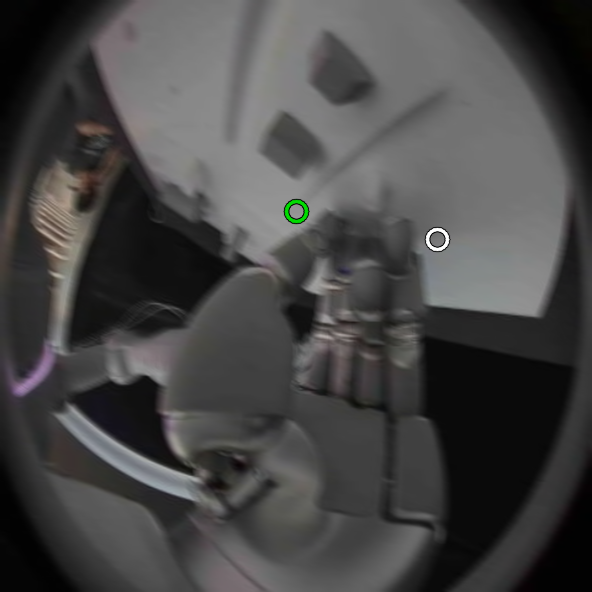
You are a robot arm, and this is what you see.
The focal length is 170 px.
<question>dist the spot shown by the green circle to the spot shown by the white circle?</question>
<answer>4.4in.</answer>
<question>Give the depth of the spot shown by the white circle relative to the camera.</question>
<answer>3.4in.</answer>
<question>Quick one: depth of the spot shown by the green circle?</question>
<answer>5.5in.</answer>
